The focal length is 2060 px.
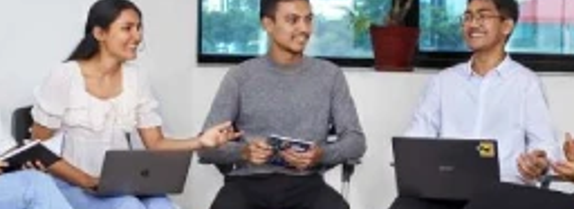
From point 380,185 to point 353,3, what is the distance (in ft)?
2.95

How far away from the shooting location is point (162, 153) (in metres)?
6.36

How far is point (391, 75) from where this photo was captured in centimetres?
923

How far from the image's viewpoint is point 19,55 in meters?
8.21

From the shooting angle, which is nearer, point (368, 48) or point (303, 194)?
point (303, 194)

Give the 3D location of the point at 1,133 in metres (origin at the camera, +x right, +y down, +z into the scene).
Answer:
(-0.88, 0.09, 6.31)

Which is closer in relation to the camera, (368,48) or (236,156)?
(236,156)

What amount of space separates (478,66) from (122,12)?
1208 mm

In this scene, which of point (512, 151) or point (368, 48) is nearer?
point (512, 151)

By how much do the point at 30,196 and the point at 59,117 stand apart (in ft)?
2.09

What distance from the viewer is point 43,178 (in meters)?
6.12

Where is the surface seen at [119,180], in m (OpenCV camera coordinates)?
(-0.52, 0.24, 6.35)

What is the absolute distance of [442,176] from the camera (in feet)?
21.4

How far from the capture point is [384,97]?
9.24 metres

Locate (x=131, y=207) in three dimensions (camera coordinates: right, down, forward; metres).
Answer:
(-0.48, 0.32, 6.39)

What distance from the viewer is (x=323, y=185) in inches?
268

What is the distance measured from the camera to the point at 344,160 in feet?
22.5

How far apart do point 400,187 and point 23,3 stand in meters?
2.23

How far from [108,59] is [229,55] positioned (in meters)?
3.06

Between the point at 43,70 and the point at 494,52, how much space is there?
212 centimetres

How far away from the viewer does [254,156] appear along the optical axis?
6683mm
